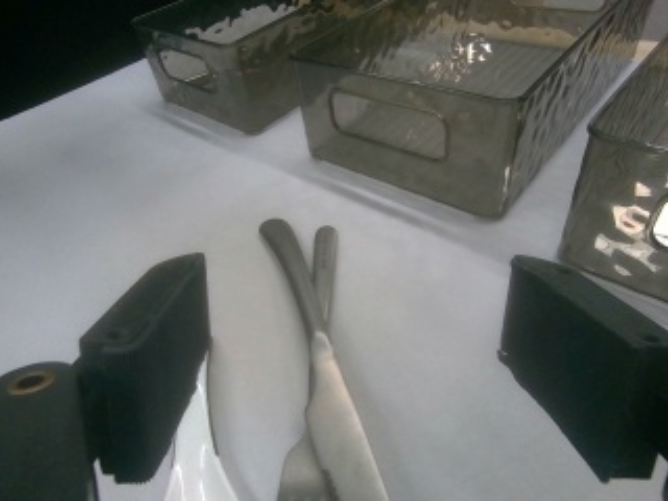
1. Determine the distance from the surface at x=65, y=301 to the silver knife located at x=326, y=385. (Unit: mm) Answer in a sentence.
Taking depth into account, the surface at x=65, y=301 and the silver knife located at x=326, y=385 are 175 mm apart.
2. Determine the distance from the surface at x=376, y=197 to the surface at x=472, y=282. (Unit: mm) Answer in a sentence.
Taking depth into account, the surface at x=376, y=197 and the surface at x=472, y=282 are 91 mm apart.
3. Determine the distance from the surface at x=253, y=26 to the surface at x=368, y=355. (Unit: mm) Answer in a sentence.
Taking depth into account, the surface at x=253, y=26 and the surface at x=368, y=355 are 432 mm apart.
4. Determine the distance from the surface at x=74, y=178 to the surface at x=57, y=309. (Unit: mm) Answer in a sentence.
Taking depth into account, the surface at x=74, y=178 and the surface at x=57, y=309 are 151 mm apart.
